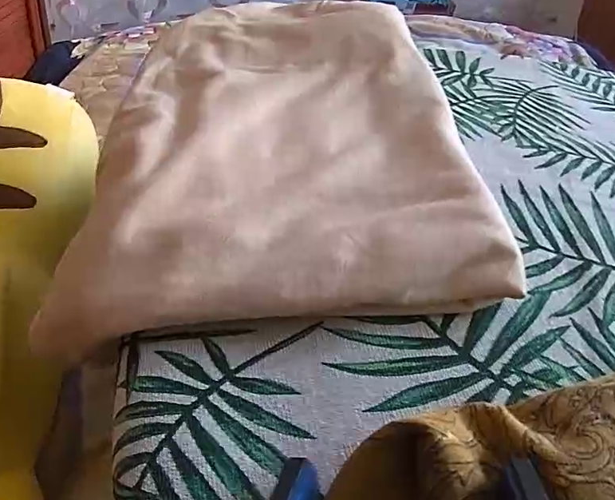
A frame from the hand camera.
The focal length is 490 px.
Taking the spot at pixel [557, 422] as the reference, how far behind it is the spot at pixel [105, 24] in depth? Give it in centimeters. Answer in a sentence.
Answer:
The extra depth of the spot at pixel [105, 24] over the spot at pixel [557, 422] is 161.6 cm.
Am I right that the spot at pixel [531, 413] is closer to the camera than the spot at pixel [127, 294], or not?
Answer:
Yes.
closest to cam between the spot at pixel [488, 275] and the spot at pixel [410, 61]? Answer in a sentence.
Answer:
Between the spot at pixel [488, 275] and the spot at pixel [410, 61], the one that comes first in depth is the spot at pixel [488, 275].
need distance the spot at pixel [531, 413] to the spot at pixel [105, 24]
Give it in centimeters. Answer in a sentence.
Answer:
Measured point to point, the spot at pixel [531, 413] and the spot at pixel [105, 24] are 208.4 cm apart.
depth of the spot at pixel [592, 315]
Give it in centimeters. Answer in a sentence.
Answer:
The distance between the lens and the spot at pixel [592, 315] is 15.5 cm.
